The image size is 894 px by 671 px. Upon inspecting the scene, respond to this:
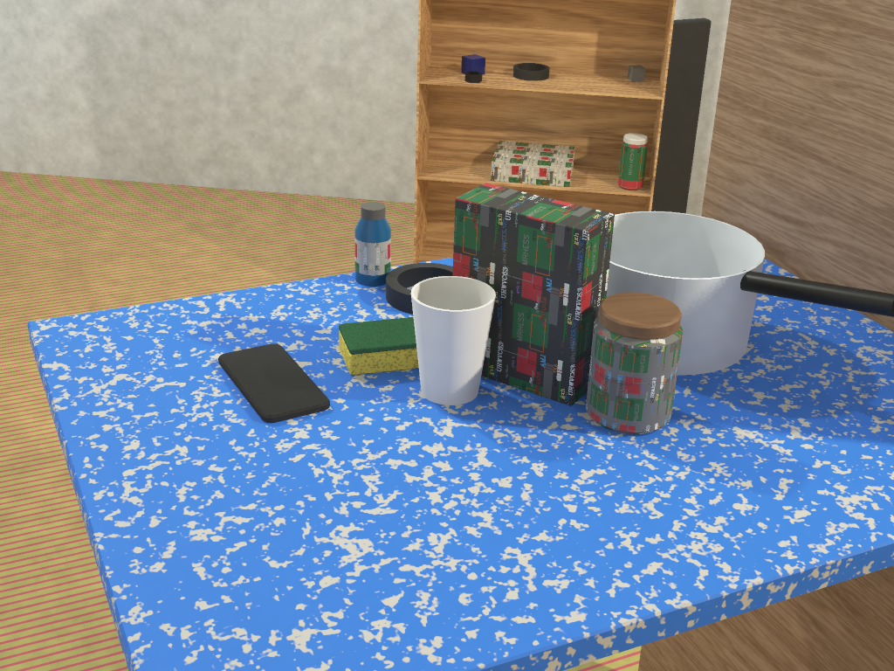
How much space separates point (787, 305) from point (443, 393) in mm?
502

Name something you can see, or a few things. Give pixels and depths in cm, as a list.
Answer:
- phone (273,383): 119.0 cm
- pot (715,299): 121.3 cm

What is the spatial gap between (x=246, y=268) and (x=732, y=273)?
2.57m

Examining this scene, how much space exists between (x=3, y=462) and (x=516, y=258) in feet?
6.30

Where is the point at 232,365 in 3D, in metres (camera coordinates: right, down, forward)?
(-0.227, 0.032, 1.221)

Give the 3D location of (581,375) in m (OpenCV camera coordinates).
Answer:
(0.139, 0.041, 1.183)

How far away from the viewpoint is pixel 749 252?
1.31 metres

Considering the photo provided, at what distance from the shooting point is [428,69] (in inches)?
118.80

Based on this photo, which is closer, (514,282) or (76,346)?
(514,282)

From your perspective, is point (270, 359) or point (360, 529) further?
point (270, 359)

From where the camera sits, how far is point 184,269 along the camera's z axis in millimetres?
3702

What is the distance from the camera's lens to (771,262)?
1.54 meters

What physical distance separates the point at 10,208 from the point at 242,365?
10.662 feet

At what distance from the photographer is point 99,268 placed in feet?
12.10

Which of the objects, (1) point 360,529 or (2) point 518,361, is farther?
(2) point 518,361

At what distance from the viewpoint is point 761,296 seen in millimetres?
1443

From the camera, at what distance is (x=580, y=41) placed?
3.00 m

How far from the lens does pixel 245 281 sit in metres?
3.63
